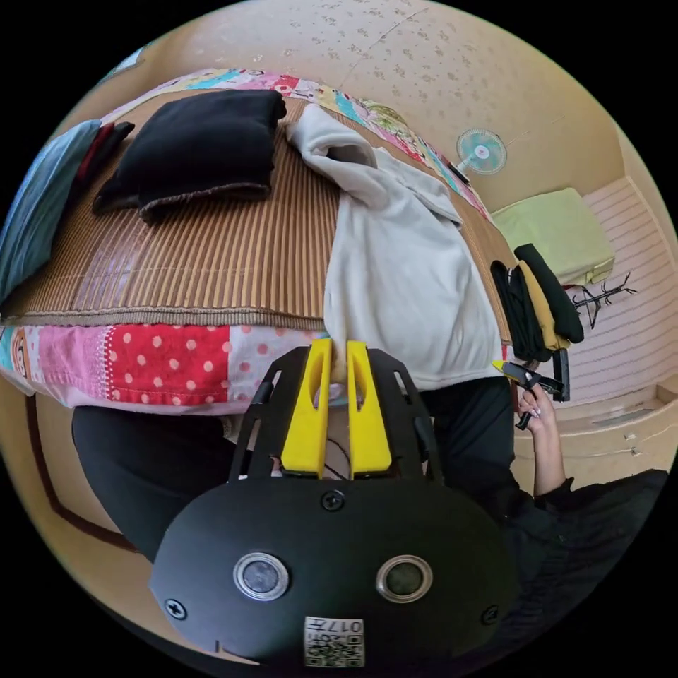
> What is the depth value of pixel x=234, y=285?
(A) 6.2 in
(B) 1.3 in
(C) 0.6 in
(D) 2.9 in
A
> Compare the depth of pixel x=188, y=395 and pixel x=285, y=241; which is closer to the camera?
(A) pixel x=188, y=395
(B) pixel x=285, y=241
A
> From where the camera stands, is pixel x=177, y=352 or pixel x=491, y=385 closer?
(A) pixel x=491, y=385
(B) pixel x=177, y=352
B
> What distance is pixel x=206, y=282 from the camera at?
(A) 5.8 in
(B) 9.9 in
A
